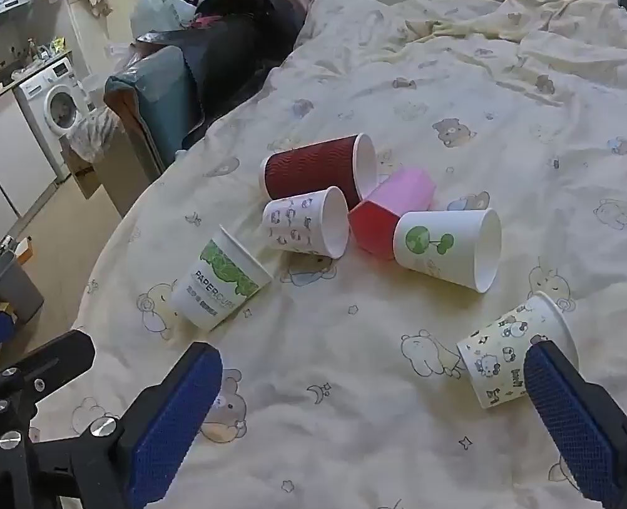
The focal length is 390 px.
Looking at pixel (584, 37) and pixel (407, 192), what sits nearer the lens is pixel (407, 192).
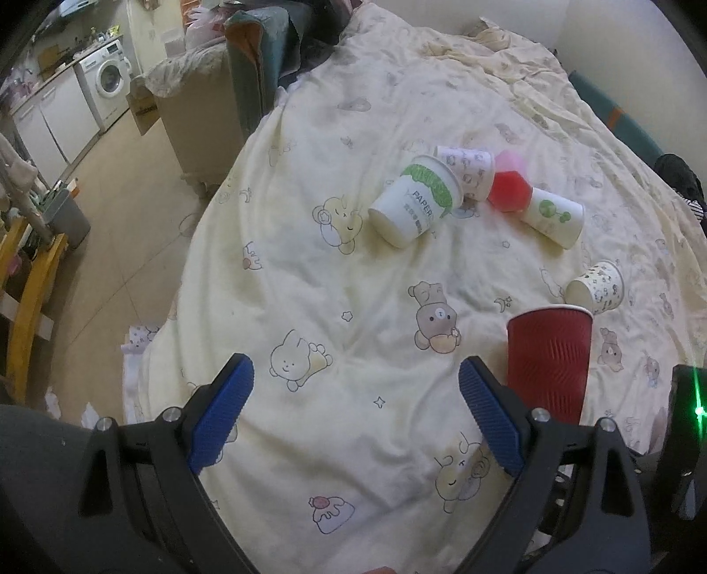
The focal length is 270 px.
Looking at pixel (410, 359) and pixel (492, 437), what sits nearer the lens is pixel (492, 437).
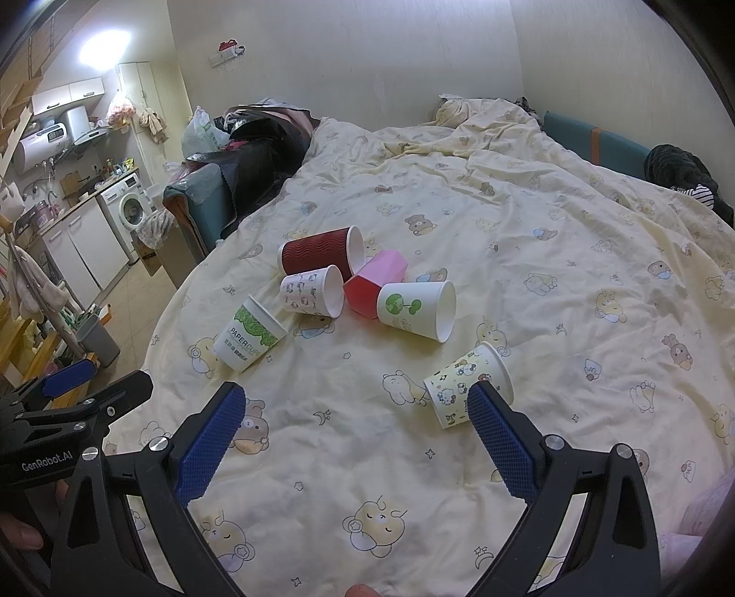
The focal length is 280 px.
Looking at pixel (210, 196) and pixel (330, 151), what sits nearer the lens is pixel (210, 196).
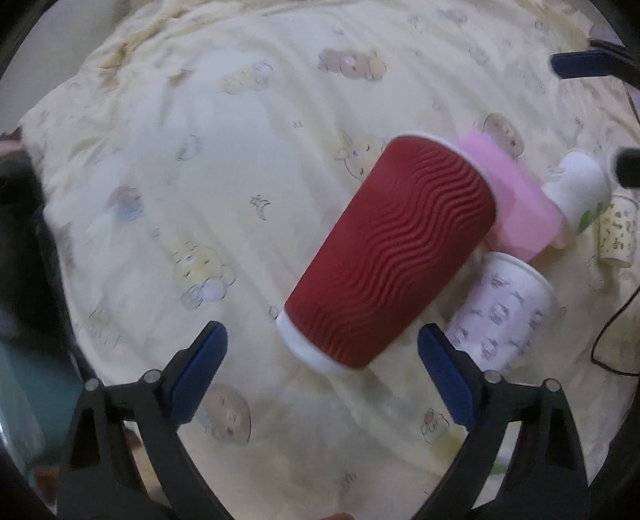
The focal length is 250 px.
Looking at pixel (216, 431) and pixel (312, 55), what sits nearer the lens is pixel (216, 431).
